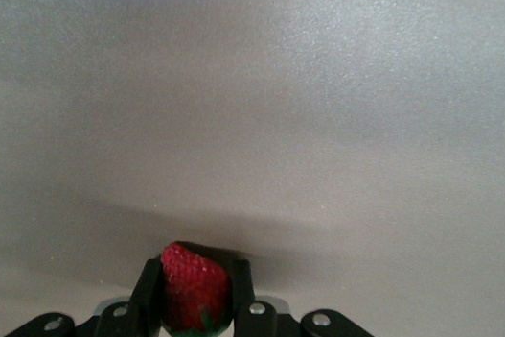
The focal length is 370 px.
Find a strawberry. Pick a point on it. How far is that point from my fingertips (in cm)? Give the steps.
Where the fingertips would meet: pixel (198, 280), depth ≈ 16.4 cm
Strawberry: pixel (197, 285), depth ≈ 13.4 cm
Forward = object depth - fingertip depth = 13.4 - 16.4 = -3.0 cm
Right of the fingertips ≈ 0.2 cm
Down from the fingertips ≈ -0.9 cm
Total distance = √(forward² + right² + down²) = √((-3.0)² + 0.2² + (-0.9)²) = 3.1 cm
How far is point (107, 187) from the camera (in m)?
0.145
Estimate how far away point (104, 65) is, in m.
0.131
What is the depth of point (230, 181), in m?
0.143
